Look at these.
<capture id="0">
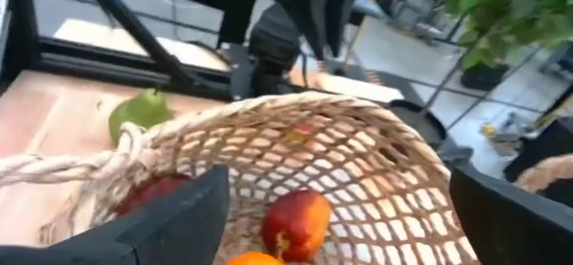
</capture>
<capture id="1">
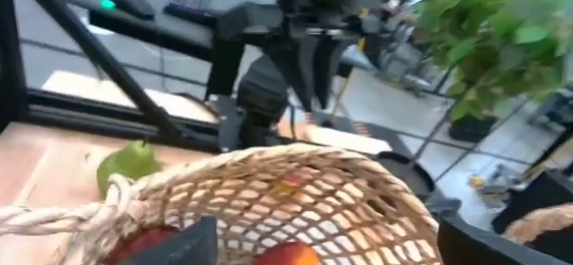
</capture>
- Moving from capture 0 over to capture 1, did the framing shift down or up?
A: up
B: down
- A
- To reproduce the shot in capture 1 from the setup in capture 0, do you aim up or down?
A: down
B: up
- B
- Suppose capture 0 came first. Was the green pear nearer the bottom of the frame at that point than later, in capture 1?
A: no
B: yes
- A
